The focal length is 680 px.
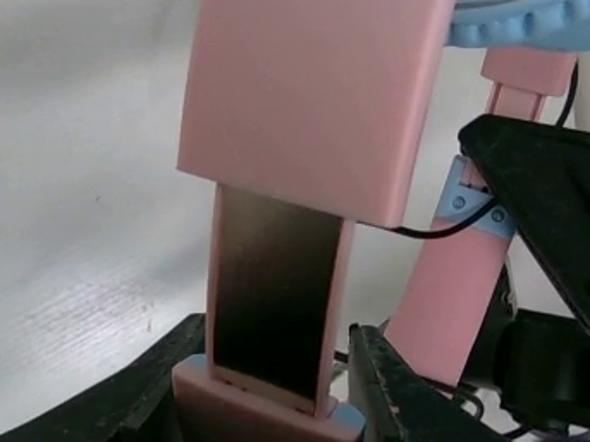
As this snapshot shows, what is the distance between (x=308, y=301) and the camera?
0.328 ft

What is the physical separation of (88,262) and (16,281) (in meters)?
0.04

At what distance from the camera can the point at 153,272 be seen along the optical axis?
388 mm

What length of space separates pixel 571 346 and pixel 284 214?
441 millimetres

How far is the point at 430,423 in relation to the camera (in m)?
0.08

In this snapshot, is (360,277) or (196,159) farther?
(360,277)

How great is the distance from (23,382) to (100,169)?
117mm

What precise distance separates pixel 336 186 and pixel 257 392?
3.4 cm

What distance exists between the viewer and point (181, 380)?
0.330ft

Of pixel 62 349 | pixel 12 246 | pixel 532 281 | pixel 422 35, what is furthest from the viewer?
pixel 532 281

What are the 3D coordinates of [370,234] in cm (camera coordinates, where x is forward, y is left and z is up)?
(51.7, -5.8, -1.1)

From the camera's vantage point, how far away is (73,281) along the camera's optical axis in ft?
1.17

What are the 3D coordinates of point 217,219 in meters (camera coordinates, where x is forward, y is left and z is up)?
(0.102, 0.012, 0.000)

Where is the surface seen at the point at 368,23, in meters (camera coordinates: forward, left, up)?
(0.096, -0.010, 0.028)

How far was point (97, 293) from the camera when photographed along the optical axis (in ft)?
1.20

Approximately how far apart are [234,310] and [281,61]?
3.7cm

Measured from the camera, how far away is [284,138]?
0.323ft

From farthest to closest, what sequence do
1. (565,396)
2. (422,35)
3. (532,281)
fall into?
(532,281), (565,396), (422,35)

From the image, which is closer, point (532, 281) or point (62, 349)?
point (62, 349)

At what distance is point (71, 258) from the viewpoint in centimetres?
35.3

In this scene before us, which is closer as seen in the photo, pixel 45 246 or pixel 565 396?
pixel 45 246

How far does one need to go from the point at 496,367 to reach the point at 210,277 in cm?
48.0

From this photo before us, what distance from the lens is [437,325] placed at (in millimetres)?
219
